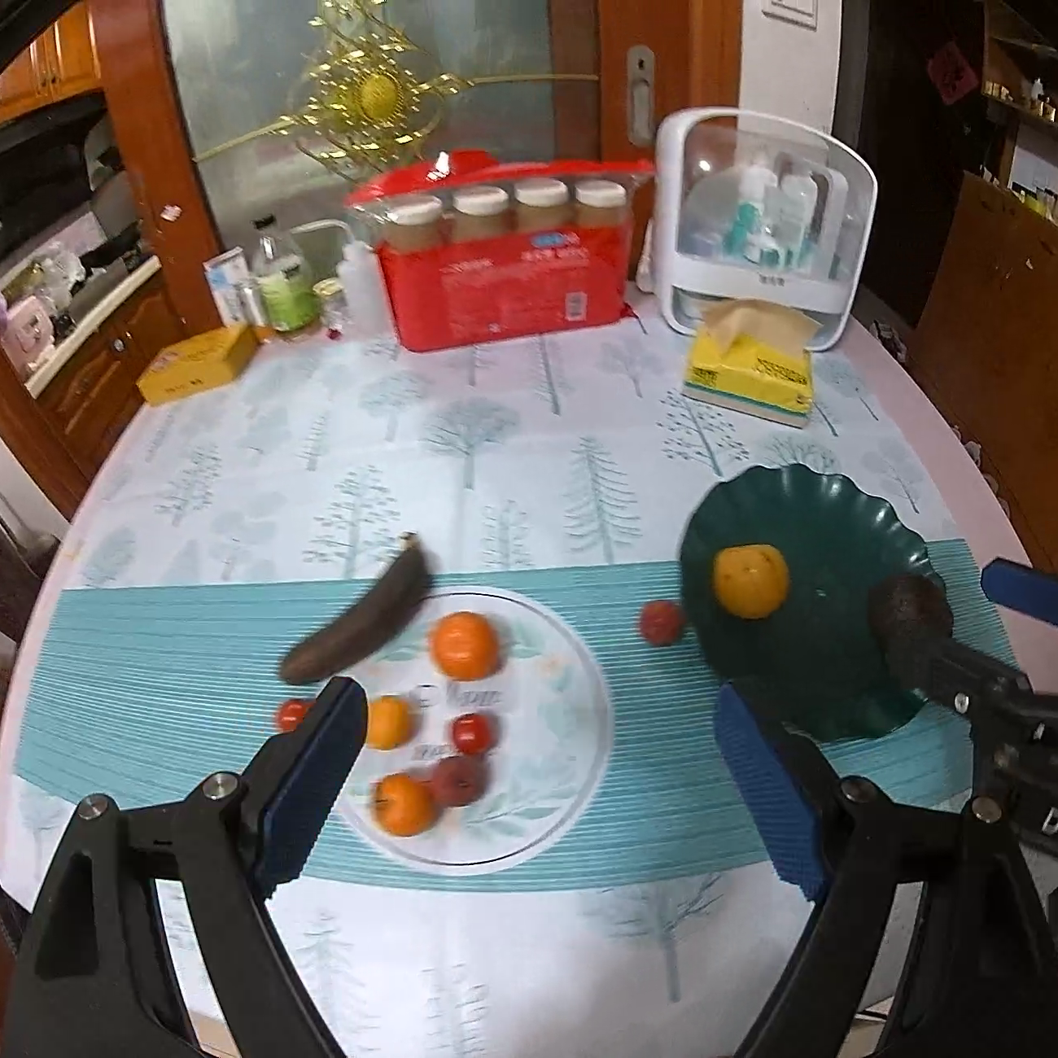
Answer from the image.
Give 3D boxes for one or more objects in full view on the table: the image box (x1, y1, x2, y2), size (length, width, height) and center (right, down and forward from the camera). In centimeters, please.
- dark brown banana: [279, 533, 432, 685]; [14.0, 4.4, 2.8]; [-11.5, 6.8, 33.9] cm

